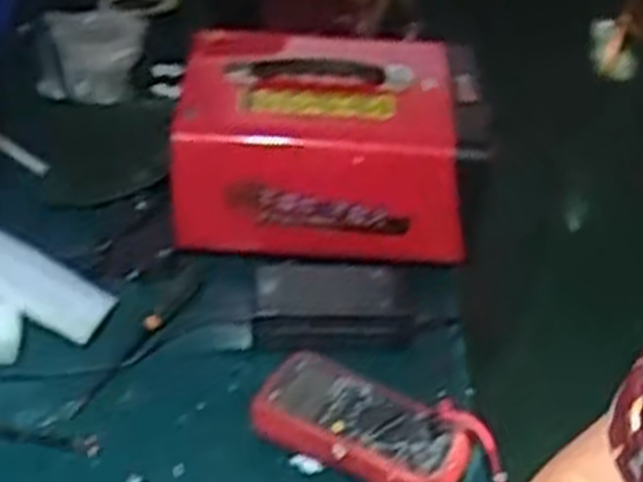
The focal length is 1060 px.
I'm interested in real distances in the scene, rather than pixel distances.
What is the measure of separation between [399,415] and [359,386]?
43 mm

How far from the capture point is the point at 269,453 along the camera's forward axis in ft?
2.964

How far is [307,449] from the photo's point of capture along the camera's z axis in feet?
2.844

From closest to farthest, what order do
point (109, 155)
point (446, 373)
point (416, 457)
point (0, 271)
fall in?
1. point (416, 457)
2. point (0, 271)
3. point (446, 373)
4. point (109, 155)

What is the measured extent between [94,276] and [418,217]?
0.323m

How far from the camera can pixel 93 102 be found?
1327 mm

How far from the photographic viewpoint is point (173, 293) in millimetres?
1045

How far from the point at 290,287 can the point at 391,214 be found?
0.122 meters

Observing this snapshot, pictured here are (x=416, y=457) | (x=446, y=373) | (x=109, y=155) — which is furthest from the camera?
(x=109, y=155)

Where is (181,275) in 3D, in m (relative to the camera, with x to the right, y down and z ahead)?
(-0.140, 0.035, 1.064)

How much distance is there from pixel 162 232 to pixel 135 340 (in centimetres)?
13.6

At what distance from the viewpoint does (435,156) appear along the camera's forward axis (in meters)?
1.013

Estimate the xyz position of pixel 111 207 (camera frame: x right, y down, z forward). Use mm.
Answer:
(-224, -35, 1134)

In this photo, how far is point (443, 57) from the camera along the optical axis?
1.154 metres

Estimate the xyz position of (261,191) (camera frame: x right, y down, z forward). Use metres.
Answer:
(-0.058, -0.048, 1.035)

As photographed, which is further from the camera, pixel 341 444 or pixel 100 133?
pixel 100 133

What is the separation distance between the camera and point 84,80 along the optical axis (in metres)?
1.358

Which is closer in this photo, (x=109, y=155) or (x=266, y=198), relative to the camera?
(x=266, y=198)

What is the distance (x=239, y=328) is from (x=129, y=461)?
0.594ft

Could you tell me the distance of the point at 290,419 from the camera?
870mm

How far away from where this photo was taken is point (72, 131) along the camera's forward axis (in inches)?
49.36

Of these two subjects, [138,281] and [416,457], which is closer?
[416,457]

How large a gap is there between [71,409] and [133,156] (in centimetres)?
35.5
